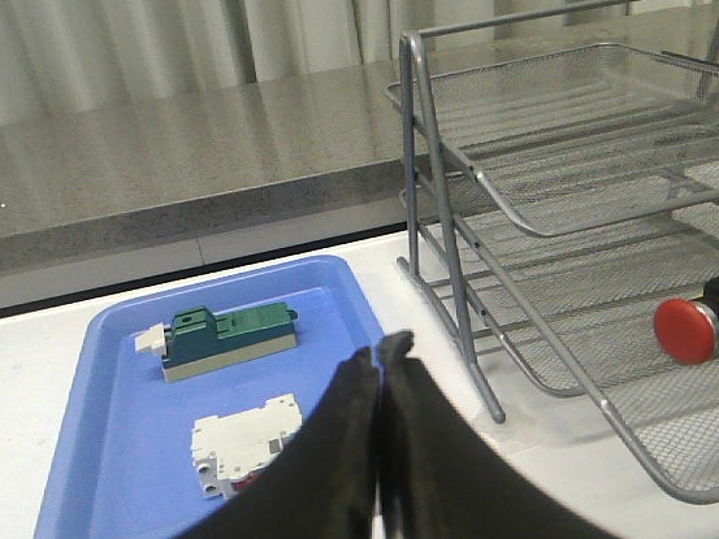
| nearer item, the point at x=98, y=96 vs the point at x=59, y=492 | The point at x=59, y=492. |
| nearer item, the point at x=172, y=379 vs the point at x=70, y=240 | The point at x=172, y=379. |
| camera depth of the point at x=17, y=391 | 60.5 cm. |
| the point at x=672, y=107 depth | 56.6 cm. |
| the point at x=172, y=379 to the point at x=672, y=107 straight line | 50.9 cm. |
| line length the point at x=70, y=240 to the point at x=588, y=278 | 54.6 cm. |
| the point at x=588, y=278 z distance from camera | 60.2 cm. |
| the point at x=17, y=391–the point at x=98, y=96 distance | 76.0 cm. |
